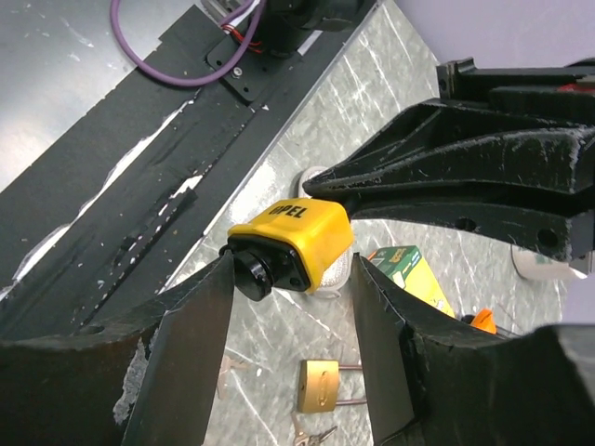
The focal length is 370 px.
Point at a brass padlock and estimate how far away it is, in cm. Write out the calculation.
Location: (319, 375)
Edge pixels: (331, 360), (331, 411)
Span in the image = 411 - 360 = 51 px
True span ≈ 5.6 cm
Depth = focal length · true span / span in the image = 370 · 5.6 / 51 = 40.6 cm
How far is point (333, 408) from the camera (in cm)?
42.2
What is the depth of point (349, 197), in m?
0.183
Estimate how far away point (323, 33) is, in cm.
51.0
